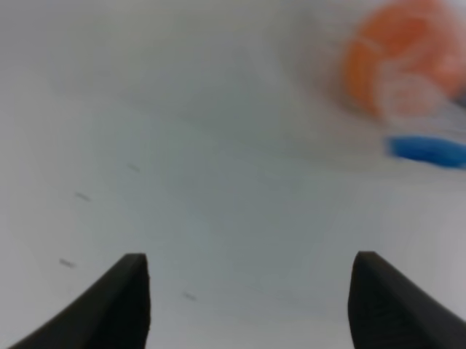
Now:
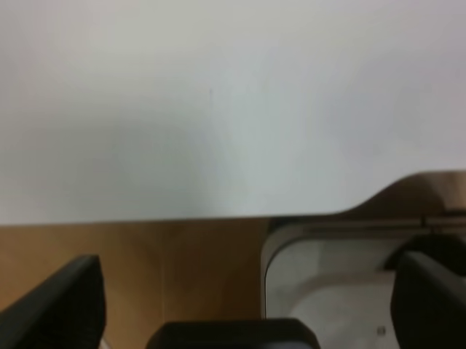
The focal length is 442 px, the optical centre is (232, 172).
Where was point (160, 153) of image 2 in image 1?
out of view
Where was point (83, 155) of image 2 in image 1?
out of view
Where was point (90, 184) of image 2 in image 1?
out of view
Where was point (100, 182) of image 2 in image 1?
out of view
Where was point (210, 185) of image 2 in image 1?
out of view
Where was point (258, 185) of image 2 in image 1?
out of view
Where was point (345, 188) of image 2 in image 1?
out of view
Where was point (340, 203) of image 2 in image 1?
out of view
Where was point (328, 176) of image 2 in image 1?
out of view
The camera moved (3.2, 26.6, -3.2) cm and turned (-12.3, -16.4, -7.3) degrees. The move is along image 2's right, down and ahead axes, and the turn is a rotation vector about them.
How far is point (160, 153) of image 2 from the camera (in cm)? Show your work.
In image 1: out of view, so can't triangulate
Depth ≈ 26.6 cm
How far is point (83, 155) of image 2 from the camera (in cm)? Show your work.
In image 1: out of view, so can't triangulate
Depth ≈ 26.8 cm
